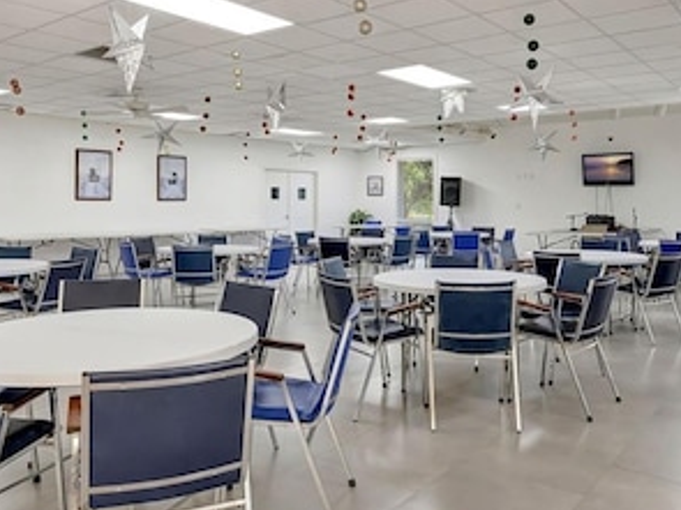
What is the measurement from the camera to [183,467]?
6.14 ft

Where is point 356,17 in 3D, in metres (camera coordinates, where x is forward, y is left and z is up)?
(4.99, -0.13, 1.95)

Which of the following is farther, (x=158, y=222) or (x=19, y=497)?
(x=158, y=222)

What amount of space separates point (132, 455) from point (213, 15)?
13.4 ft

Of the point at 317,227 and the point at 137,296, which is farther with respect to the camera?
the point at 317,227

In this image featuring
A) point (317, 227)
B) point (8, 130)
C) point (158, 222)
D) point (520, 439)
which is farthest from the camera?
point (317, 227)

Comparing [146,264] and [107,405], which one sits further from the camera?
[146,264]

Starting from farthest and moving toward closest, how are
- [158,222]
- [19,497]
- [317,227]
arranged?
[317,227], [158,222], [19,497]

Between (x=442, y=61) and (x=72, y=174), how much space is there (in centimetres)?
769

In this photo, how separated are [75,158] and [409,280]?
9045 millimetres

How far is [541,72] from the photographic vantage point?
22.9ft

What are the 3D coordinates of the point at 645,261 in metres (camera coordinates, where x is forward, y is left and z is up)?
(5.77, -2.86, -0.05)

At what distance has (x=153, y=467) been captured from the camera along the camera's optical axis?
6.03 feet

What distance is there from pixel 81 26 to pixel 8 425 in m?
4.12

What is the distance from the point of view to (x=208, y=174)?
13.6 m

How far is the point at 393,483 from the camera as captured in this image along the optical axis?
2.99 meters

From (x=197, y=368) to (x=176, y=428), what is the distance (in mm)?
197

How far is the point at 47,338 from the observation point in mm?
2485

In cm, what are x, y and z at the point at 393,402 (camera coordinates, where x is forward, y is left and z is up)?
(418, -36, -97)

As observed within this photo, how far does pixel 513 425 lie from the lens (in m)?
3.69

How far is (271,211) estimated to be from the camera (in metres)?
15.0

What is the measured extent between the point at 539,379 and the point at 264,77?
4683mm

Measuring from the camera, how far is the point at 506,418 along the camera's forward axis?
381cm
